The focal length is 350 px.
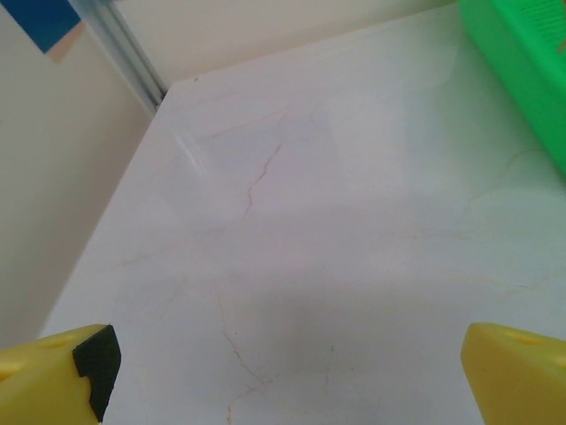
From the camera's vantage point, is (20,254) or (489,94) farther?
(20,254)

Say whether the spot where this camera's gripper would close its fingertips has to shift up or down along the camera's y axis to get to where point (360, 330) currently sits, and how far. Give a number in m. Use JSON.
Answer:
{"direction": "down", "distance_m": 0.039}

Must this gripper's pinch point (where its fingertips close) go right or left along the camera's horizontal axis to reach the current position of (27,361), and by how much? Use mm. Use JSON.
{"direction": "left", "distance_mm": 55}

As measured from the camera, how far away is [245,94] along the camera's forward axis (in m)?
0.460

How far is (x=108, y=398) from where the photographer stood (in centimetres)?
9.1

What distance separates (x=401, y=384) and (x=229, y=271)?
148 millimetres

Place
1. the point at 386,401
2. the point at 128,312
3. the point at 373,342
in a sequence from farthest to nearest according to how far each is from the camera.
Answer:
the point at 128,312 > the point at 373,342 > the point at 386,401

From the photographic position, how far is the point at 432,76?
14.08 inches

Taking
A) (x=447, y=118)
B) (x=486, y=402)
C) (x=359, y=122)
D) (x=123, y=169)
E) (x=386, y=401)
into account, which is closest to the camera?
(x=486, y=402)

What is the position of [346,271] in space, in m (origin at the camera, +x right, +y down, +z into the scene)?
(0.044, 0.042, 0.247)

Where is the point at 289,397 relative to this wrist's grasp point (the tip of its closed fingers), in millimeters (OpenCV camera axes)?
(2, 75, 111)

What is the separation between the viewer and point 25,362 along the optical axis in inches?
2.83

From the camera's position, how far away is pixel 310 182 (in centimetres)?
31.5

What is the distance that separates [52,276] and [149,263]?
14.6 cm

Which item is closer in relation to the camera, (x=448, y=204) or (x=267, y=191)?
(x=448, y=204)

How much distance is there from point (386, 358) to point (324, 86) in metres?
0.315

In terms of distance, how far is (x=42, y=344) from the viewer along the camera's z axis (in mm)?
79

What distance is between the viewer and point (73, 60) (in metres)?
0.448

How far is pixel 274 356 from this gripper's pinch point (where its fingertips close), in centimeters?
14.3

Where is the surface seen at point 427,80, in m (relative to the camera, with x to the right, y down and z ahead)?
(0.149, -0.136, 0.356)

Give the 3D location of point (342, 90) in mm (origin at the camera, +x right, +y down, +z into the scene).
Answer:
(67, -137, 392)

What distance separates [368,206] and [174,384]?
0.190 meters

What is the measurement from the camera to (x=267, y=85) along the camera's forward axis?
0.455 meters

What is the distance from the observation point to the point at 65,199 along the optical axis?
406 millimetres

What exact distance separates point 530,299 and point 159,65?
0.570m

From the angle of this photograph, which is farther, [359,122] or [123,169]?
[123,169]

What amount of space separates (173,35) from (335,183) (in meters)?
0.383
